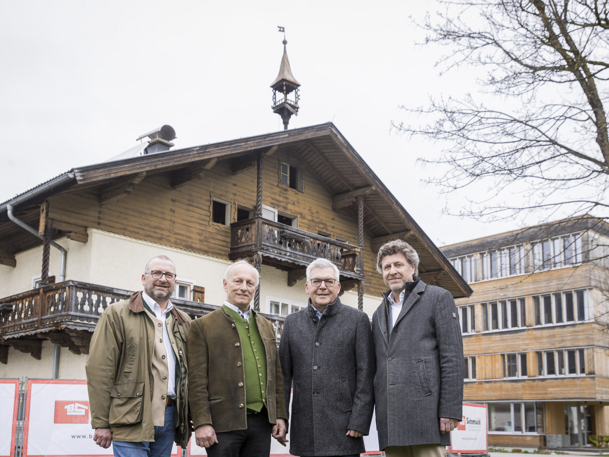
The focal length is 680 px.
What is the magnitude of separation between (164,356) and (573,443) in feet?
128

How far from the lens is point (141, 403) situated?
189 inches

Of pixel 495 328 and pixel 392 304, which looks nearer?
pixel 392 304

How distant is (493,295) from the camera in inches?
1680

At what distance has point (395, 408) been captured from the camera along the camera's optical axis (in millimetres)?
4895

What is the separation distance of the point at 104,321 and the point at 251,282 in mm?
1146

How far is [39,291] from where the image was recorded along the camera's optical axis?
15.8 meters

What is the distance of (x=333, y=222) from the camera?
24.2 meters

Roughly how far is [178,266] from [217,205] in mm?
2877

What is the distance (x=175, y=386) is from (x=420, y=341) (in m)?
1.85

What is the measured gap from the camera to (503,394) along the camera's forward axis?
4073 cm

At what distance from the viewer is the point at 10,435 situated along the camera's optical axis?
33.3 feet

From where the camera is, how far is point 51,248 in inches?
704

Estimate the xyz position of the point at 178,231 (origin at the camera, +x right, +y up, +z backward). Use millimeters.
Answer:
(-3533, -87, -19011)

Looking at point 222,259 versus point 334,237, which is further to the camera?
point 334,237

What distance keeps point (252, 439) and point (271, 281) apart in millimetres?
16375

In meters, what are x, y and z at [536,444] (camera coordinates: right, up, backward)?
(13.17, -12.27, -38.77)

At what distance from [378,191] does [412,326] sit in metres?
18.6

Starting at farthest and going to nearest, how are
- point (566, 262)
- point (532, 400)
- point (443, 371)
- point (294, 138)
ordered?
point (532, 400) → point (294, 138) → point (566, 262) → point (443, 371)

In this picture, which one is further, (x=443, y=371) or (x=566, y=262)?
(x=566, y=262)

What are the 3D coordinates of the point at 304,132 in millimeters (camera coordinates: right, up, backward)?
(8, 3024, -21343)

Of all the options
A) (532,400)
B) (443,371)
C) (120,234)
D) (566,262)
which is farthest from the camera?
(532,400)

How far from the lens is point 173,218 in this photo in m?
18.9
